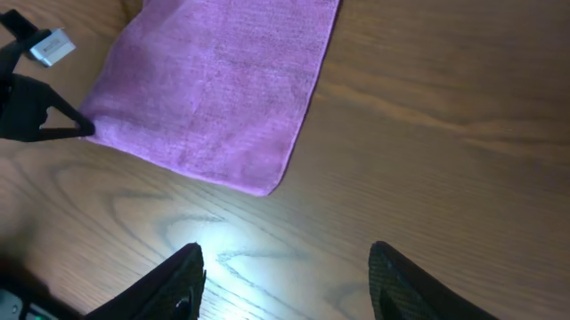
What's the approach-axis offset to the purple cloth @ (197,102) from the fingertips, in m? Roughly is fine. Reply in plain English.
Something like 0.31 meters.

Estimate the left/right move needed to align the gripper with the purple cloth. Report lengths in m. Roughly is fine. Reply in plain English.
0.11 meters left, approximately.

